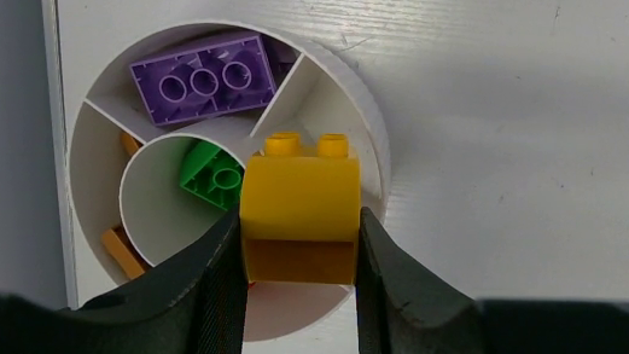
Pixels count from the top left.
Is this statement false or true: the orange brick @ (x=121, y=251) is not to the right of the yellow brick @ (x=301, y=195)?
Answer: True
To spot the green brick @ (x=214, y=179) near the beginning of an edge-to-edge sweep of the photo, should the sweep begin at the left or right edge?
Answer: Left
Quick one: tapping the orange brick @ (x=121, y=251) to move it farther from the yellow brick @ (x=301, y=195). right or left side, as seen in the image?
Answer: Right
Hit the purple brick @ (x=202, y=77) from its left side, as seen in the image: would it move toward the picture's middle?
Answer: Yes
